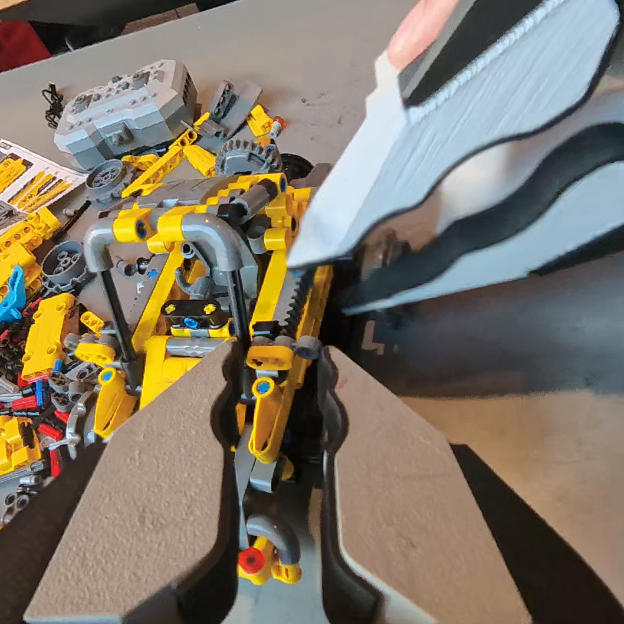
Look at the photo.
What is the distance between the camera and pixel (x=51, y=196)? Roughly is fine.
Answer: Approximately 15 in.
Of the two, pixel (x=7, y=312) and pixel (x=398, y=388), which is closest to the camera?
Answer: Pixel (x=398, y=388).
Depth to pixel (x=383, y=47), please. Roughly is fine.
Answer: Approximately 14 in.
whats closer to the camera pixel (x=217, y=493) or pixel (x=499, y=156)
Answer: Pixel (x=217, y=493).
